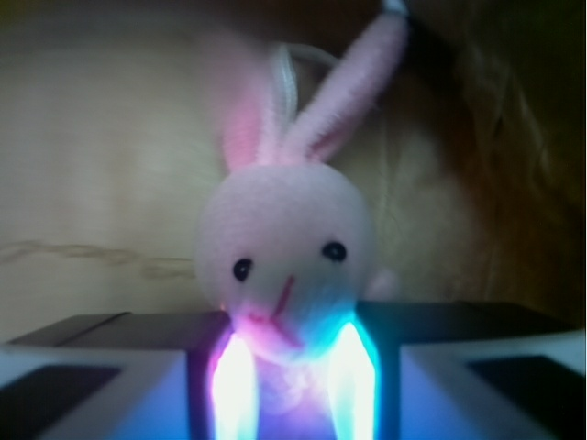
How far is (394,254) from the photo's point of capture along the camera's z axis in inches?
4.07

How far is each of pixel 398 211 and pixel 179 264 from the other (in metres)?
0.07

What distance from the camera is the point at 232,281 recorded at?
88 millimetres

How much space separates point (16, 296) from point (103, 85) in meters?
0.07

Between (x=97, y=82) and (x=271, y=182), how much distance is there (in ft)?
0.20

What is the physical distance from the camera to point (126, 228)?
0.300 ft

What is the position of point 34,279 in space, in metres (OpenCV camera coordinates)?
(-0.075, 0.017, 0.088)

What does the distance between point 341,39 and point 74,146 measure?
90mm

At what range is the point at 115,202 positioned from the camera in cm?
9.1

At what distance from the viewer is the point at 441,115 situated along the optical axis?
0.304 feet

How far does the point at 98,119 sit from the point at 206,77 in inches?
1.39

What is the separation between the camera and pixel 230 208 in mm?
89

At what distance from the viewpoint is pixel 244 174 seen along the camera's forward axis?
3.61 inches

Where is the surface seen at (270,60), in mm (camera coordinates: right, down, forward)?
(-3, -53, 95)

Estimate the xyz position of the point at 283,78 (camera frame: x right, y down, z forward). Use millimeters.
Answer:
(1, -46, 94)

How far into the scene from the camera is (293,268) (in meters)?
0.09

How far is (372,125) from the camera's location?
10.0 centimetres

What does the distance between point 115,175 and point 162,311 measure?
0.04 metres
